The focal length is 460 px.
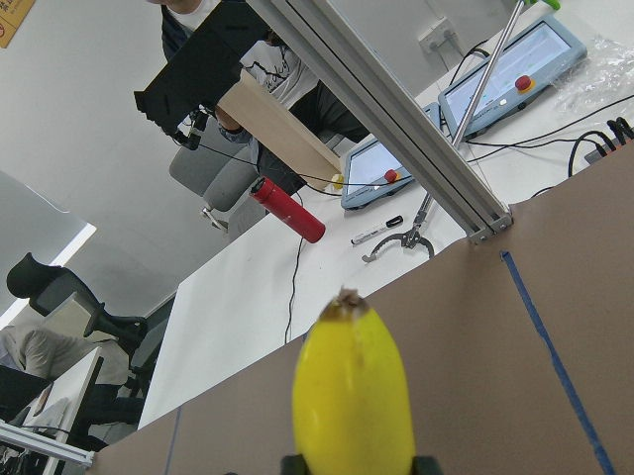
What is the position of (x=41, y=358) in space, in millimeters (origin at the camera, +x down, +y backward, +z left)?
(626, -2325, 1410)

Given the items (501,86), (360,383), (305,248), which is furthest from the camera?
(305,248)

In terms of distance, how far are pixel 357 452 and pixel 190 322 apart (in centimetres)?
147.1

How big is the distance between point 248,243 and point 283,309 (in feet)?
1.431

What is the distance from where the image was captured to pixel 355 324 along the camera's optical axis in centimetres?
14.2

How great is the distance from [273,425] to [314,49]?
61.3cm

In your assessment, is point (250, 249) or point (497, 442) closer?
point (497, 442)

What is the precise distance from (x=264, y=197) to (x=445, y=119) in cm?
47.1

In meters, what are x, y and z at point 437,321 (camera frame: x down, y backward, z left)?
(0.125, -0.671, -0.174)

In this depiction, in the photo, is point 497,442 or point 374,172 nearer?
point 497,442

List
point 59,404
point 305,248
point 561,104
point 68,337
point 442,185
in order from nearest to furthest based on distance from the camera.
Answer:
point 442,185
point 561,104
point 305,248
point 59,404
point 68,337

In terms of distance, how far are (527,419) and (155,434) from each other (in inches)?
34.10

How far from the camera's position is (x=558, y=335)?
1.753 feet

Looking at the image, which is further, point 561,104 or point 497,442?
point 561,104

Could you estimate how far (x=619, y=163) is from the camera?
0.602 m

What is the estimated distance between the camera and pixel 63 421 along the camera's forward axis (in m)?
1.833

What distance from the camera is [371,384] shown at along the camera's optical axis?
0.134m

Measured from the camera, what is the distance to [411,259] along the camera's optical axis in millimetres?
934

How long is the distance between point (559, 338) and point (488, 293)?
0.119 metres

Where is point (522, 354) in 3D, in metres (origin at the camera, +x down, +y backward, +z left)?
(0.143, -0.552, -0.246)

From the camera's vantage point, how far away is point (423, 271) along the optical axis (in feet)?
2.445

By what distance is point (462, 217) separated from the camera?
65.3cm

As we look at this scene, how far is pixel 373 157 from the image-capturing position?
1.214m
